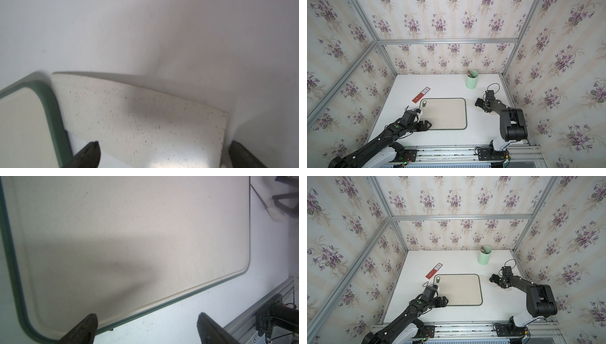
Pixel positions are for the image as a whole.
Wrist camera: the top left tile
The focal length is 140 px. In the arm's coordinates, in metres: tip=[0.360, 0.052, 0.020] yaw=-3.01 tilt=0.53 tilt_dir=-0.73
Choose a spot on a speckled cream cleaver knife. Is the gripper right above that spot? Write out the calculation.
Speckled cream cleaver knife: pixel (143, 129)
Where the gripper would land: (168, 137)
Error right in the image ≈ -0.022 m
Error up in the image ≈ 0.002 m
Image right, in the arm's axes = (cos(yaw), sin(yaw)) = (cos(-3.01), sin(-3.01)) = (-0.991, -0.131)
Image up, in the arm's axes = (-sin(yaw), cos(yaw)) = (0.131, -0.991)
Move = error right × image right + error up × image up = -0.022 × (-0.991, -0.131) + 0.002 × (0.131, -0.991) = (0.022, 0.001) m
New position = tip + move = (0.360, 0.052) + (0.022, 0.001) = (0.382, 0.053) m
Length of the move = √(0.022² + 0.001²) = 0.022 m
Lined up (within 0.02 m)? 0.022 ≥ 0.02, so no
